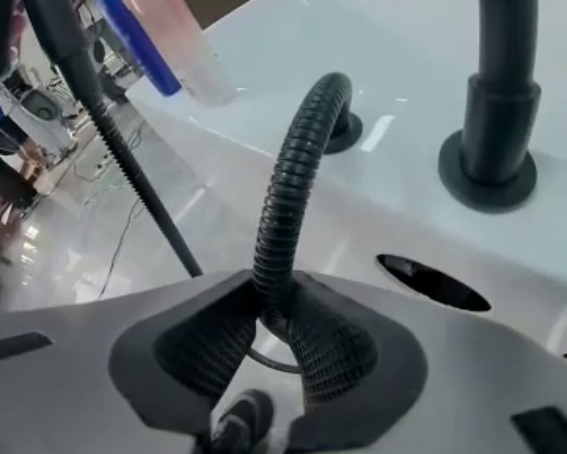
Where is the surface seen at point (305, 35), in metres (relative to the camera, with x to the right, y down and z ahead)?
(0.085, -0.651, 0.648)

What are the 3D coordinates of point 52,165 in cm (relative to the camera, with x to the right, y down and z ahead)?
(-328.5, -64.1, 250.9)

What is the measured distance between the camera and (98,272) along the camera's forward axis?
3.549 ft

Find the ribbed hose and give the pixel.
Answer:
[296, 184]

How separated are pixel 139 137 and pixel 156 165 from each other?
1.991ft

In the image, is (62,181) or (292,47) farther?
(62,181)

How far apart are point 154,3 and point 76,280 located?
1.54 m

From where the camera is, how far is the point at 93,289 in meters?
1.04

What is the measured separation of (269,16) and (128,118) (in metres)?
2.19

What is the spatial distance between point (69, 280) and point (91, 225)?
0.37m

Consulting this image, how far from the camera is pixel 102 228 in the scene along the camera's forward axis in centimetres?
123.8

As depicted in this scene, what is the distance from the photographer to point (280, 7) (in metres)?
0.57

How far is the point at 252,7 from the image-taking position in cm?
53.5

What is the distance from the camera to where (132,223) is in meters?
1.15

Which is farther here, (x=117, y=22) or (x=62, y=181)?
(x=62, y=181)

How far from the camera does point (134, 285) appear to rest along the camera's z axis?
3.146 feet

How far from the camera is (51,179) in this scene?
7.391 ft

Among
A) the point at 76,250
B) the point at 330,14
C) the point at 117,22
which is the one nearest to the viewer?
the point at 117,22
